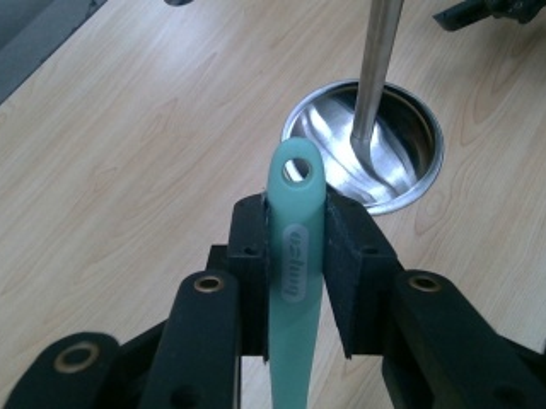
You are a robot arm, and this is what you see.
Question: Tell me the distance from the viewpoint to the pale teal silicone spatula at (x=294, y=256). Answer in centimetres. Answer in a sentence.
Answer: The pale teal silicone spatula at (x=294, y=256) lies at roughly 11 centimetres from the camera.

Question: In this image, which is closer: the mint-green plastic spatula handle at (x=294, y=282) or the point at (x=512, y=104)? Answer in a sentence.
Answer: Weighing the mint-green plastic spatula handle at (x=294, y=282) against the point at (x=512, y=104) for camera distance, the nearer is the mint-green plastic spatula handle at (x=294, y=282).

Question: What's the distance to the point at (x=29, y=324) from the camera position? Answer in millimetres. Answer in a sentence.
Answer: The point at (x=29, y=324) sits 318 millimetres from the camera.

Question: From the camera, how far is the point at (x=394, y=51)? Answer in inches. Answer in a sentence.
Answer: The point at (x=394, y=51) appears at a camera distance of 15 inches.

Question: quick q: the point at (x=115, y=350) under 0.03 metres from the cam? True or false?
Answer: false

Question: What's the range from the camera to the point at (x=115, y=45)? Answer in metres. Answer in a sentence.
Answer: From where the picture was taken, the point at (x=115, y=45) is about 0.44 metres away.

